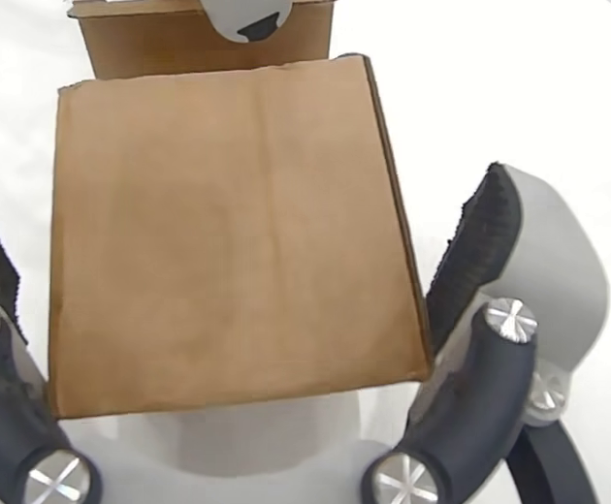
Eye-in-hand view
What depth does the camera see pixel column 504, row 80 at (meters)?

0.259 m.

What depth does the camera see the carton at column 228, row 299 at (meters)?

0.097 m.

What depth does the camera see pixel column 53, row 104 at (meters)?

0.234 m.

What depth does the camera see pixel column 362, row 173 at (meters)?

0.110 m.

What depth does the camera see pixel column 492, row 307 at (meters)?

0.083 m.

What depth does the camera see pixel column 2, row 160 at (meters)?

0.214 m.

